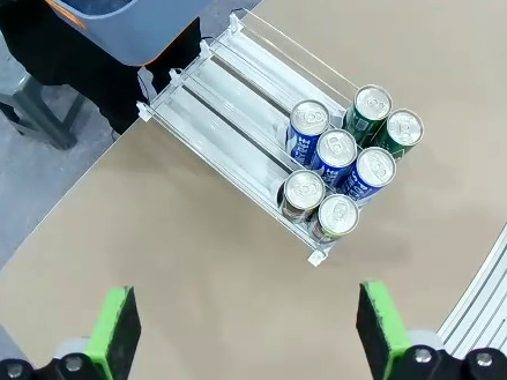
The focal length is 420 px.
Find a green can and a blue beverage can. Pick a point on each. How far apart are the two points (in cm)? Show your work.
Green can: at (402, 131), depth ~ 51.6 cm
Blue beverage can: at (374, 170), depth ~ 50.1 cm
Difference across the image ~ 6.7 cm
Depth difference = 51.6 - 50.1 = 1.5 cm
Total distance = sqrt(difference across the image**2 + depth difference**2) = sqrt(6.7**2 + 1.5**2) = 6.9 cm
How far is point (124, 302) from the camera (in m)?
0.13
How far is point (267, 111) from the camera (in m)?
0.67
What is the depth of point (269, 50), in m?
0.71
